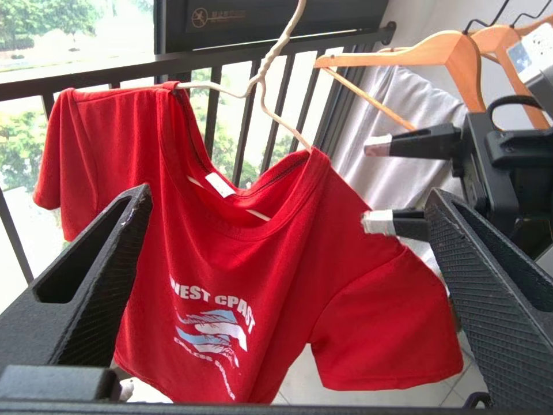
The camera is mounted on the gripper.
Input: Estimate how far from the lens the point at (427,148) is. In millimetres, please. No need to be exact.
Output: 305 millimeters.
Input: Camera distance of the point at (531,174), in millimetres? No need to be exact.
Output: 249 millimeters.
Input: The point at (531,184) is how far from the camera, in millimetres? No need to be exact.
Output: 250 millimeters.
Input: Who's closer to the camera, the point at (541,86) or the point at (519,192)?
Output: The point at (541,86).
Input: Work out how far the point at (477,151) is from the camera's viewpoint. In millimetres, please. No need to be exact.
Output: 265 millimeters.
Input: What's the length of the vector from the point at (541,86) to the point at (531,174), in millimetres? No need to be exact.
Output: 57 millimeters.
